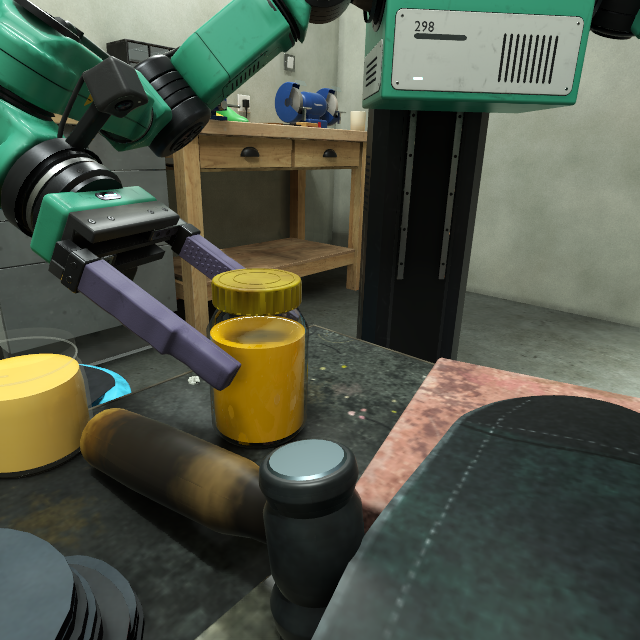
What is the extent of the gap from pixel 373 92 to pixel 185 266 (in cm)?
142.4

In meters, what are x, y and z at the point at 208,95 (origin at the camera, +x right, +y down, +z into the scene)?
(-0.133, -0.267, 0.565)

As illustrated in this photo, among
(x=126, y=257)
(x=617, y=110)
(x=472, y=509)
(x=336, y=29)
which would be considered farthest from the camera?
(x=336, y=29)

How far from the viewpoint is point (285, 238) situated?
117.28 inches

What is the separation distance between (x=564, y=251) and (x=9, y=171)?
2607mm

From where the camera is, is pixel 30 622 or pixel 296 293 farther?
pixel 296 293

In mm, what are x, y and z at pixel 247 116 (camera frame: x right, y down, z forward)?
(-399, -1120, 2612)

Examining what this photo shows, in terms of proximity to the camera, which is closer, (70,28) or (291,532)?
(291,532)

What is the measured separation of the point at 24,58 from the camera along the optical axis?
0.947ft

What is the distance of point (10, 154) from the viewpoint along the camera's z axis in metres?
0.287

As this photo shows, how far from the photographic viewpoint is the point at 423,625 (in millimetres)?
139

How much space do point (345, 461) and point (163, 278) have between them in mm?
1787

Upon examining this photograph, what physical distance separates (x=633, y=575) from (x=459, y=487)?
0.061 metres

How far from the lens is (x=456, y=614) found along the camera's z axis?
141 millimetres

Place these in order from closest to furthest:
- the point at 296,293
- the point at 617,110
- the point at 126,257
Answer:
the point at 296,293 → the point at 126,257 → the point at 617,110

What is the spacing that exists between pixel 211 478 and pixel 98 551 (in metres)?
0.076

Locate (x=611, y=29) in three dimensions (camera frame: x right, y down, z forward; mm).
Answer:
(370, -369, 603)

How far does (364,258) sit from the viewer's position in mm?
867

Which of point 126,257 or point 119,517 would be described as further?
point 126,257

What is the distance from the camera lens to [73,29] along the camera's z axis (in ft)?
1.156

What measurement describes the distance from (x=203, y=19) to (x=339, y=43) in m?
1.037

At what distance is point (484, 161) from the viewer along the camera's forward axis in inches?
102.06

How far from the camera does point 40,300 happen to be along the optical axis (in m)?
1.508
